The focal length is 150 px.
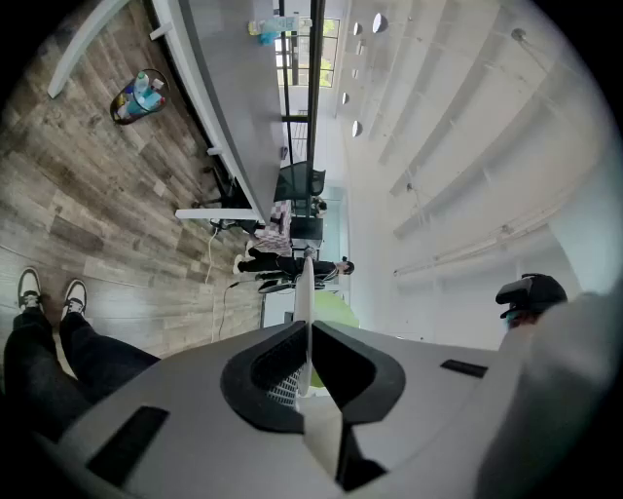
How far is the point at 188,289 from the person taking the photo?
3.119ft

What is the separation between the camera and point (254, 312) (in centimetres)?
256.9

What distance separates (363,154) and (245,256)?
17.049 feet

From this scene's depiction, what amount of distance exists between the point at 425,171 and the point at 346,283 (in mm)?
3368

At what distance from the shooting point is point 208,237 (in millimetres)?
1212

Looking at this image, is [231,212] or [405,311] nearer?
[231,212]

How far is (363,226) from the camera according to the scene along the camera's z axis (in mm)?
4142

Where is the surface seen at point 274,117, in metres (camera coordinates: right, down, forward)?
(-0.220, -0.812, 0.709)

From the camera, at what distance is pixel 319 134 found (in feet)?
15.182

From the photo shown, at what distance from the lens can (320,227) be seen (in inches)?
76.17

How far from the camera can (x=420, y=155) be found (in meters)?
2.550

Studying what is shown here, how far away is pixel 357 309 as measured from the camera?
3622mm

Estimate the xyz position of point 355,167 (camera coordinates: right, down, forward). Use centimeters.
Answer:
(153.6, -282.7, 453.4)

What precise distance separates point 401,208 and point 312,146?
3275 mm

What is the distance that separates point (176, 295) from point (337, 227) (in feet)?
14.651

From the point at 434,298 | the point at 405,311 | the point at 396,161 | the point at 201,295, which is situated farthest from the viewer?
the point at 396,161

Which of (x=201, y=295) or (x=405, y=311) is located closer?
(x=201, y=295)

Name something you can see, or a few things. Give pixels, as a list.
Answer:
- bin (136,95)
- cabbage (338,311)
- plate (305,293)
